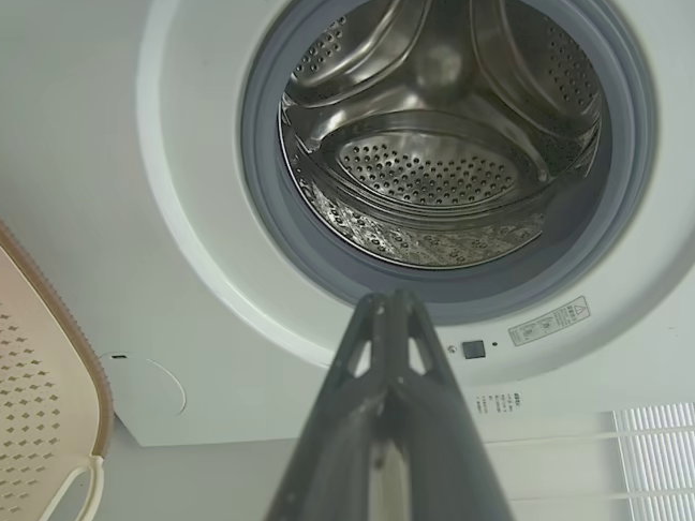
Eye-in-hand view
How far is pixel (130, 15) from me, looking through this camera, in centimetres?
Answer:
In camera coordinates, pixel (130, 15) has a depth of 41.1 cm.
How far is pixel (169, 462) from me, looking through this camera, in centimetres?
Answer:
In camera coordinates, pixel (169, 462) has a depth of 81.1 cm.
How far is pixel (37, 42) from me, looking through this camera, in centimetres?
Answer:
In camera coordinates, pixel (37, 42) has a depth of 43.7 cm.
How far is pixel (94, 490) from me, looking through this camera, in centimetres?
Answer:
In camera coordinates, pixel (94, 490) has a depth of 45.8 cm.
